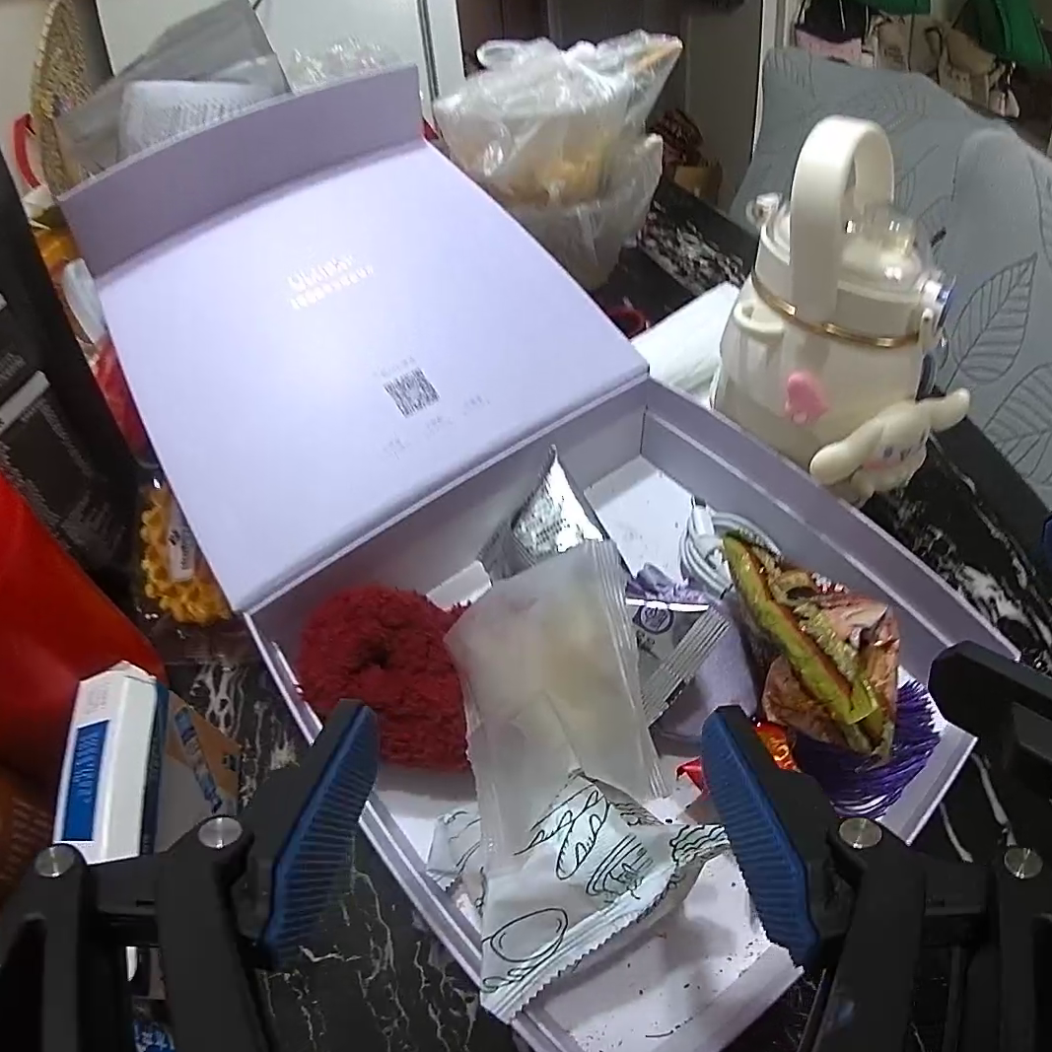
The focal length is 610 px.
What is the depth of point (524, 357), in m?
0.273
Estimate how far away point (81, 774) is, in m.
0.155
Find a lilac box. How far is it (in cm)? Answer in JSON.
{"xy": [358, 364], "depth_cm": 25.5}
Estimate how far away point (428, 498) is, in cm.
24.5
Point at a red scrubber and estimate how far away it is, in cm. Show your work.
Pixel: (375, 649)
Edges: (378, 585), (384, 759)
Span in pixels = sqrt((384 - 378)^2 + (759 - 585)^2) = 174 px
True span ≈ 6.3 cm
Depth = focal length * true span / span in pixels = 610 * 6.3 / 174 = 22.1 cm
